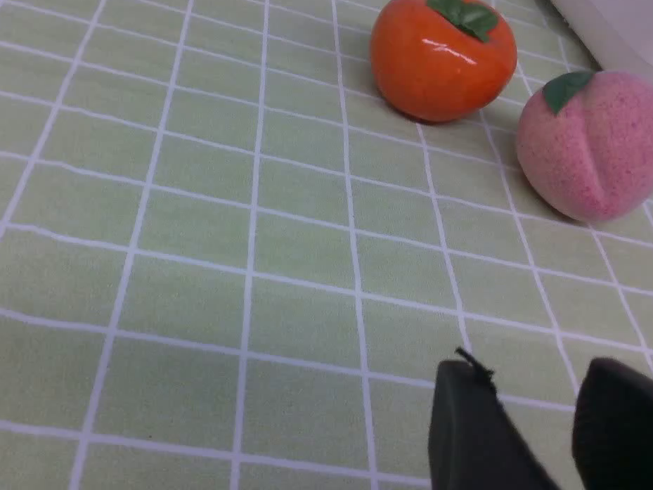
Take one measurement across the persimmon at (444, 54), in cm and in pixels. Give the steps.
Physical size: about 8.0 cm
Edge pixels: (370, 54), (516, 54)
Size in the image = 516 - 370 = 146 px
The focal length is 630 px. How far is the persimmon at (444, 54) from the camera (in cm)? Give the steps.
Depth = focal length * physical size / size in the image = 630 * 8.0 / 146 = 34.5 cm
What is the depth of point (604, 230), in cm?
34.9
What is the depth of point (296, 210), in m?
0.28
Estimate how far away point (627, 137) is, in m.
0.30
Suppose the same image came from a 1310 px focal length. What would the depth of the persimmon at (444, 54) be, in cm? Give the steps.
Depth = focal length * physical size / size in the image = 1310 * 8.0 / 146 = 71.8 cm
